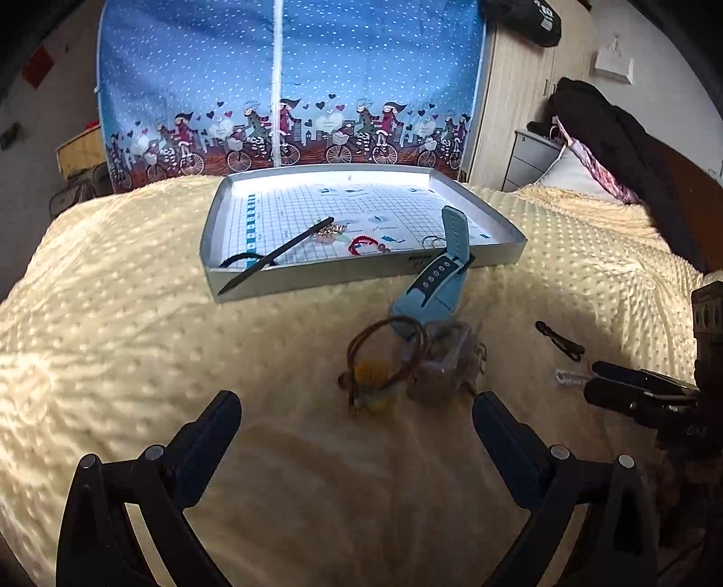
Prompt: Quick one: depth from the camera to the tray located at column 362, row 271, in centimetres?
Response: 23.7

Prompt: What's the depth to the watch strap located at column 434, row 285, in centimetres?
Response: 19.7

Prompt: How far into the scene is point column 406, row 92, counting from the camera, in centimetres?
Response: 74.0

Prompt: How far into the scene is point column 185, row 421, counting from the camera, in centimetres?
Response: 12.9

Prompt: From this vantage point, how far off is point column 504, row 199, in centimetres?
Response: 41.8

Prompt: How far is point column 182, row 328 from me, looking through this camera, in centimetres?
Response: 18.0

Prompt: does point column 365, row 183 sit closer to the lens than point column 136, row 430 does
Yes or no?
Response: no

